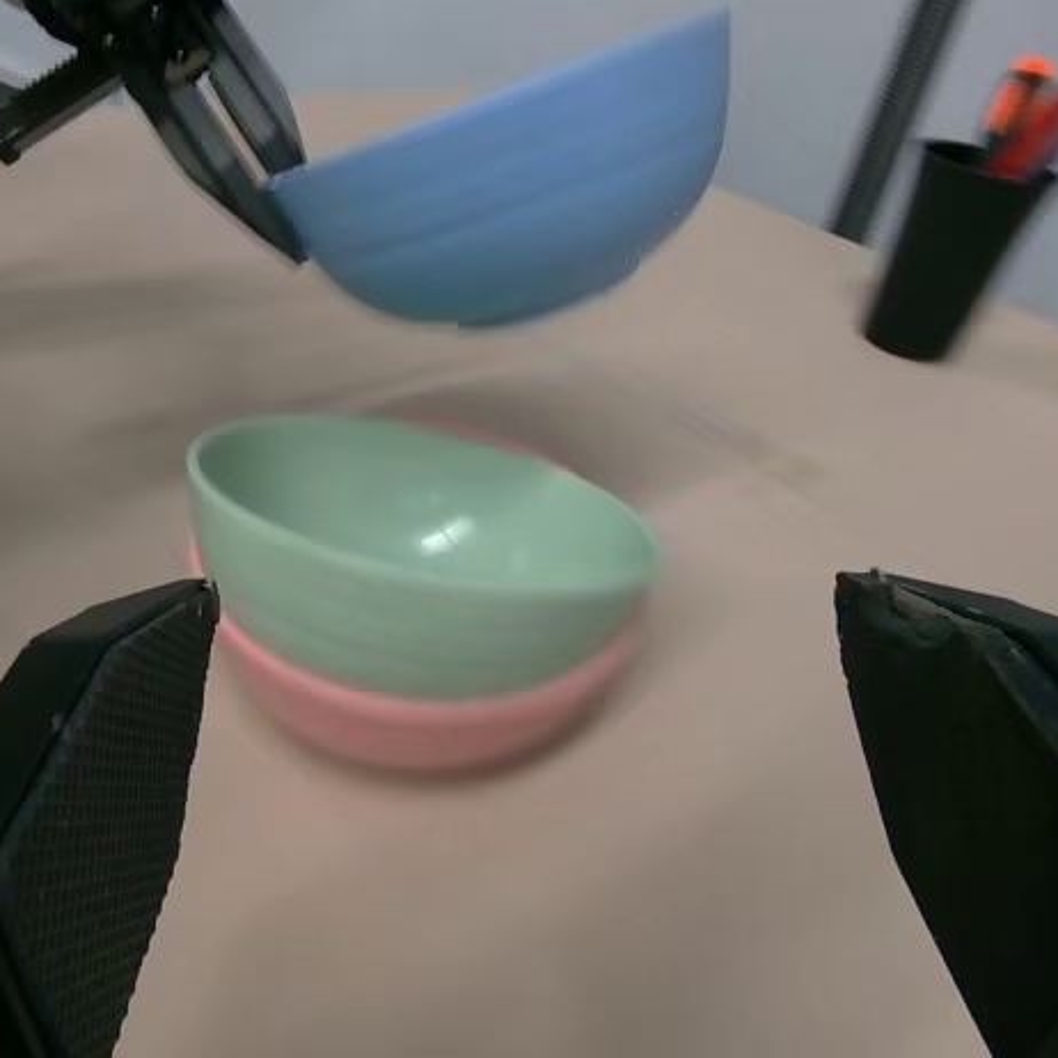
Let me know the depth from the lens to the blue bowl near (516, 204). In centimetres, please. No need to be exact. Its depth is about 25 centimetres.
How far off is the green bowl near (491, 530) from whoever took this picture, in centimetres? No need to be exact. I'd say 31 centimetres.
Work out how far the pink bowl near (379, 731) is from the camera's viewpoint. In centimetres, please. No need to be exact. That's 22 centimetres.
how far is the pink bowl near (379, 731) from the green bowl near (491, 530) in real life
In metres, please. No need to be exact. It comes to 0.11 metres.
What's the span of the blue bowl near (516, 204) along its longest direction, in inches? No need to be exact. close to 5 inches
